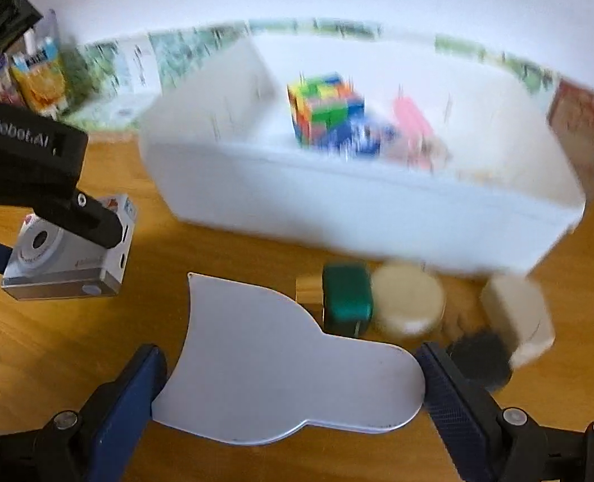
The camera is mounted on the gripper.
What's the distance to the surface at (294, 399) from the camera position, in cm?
9.8 cm
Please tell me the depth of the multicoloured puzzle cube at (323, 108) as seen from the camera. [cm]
28.7 cm
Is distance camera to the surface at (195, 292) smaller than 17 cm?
yes
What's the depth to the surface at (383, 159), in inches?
10.2 in
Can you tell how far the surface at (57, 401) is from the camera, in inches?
6.9 in
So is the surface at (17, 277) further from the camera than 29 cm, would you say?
no
